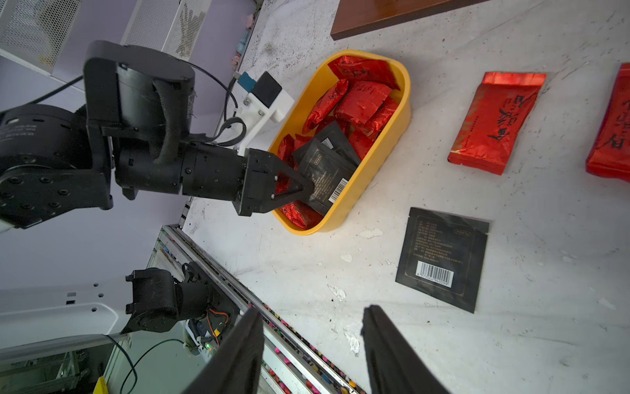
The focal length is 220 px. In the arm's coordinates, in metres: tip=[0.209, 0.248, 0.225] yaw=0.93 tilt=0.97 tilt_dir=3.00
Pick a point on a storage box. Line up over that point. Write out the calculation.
Storage box: pixel (385, 149)
Going straight down, the gripper lands at: (415, 294)
Offset right in the image ≈ -0.004 m
Offset up in the image ≈ 0.161 m
Image right, in the arm's axes = (cos(yaw), sin(yaw)) = (cos(0.93), sin(0.93)) = (0.598, 0.802)
Image up, in the arm's axes = (-sin(yaw), cos(yaw)) = (-0.802, 0.598)
Move = offset right * image right + offset up * image up = -0.004 * (0.598, 0.802) + 0.161 * (-0.802, 0.598) = (-0.132, 0.093) m
Target = tip + move = (0.209, 0.248) + (-0.132, 0.093) = (0.077, 0.341) m
Distance to move = sqrt((-0.132)^2 + 0.093^2) = 0.161 m
Lined up before the move (within 0.02 m)? 0.161 >= 0.02, so no
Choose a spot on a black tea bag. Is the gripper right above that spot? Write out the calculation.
Black tea bag: pixel (329, 174)
Going straight down, the gripper lands at: (415, 294)
Offset right in the image ≈ -0.080 m
Offset up in the image ≈ 0.144 m
Image right, in the arm's axes = (cos(yaw), sin(yaw)) = (cos(0.93), sin(0.93)) = (0.598, 0.802)
Image up, in the arm's axes = (-sin(yaw), cos(yaw)) = (-0.802, 0.598)
Move = offset right * image right + offset up * image up = -0.080 * (0.598, 0.802) + 0.144 * (-0.802, 0.598) = (-0.163, 0.022) m
Target = tip + move = (0.209, 0.248) + (-0.163, 0.022) = (0.046, 0.270) m
Distance to move = sqrt((-0.163)^2 + 0.022^2) = 0.164 m
Lined up (within 0.02 m)? 0.164 >= 0.02, so no
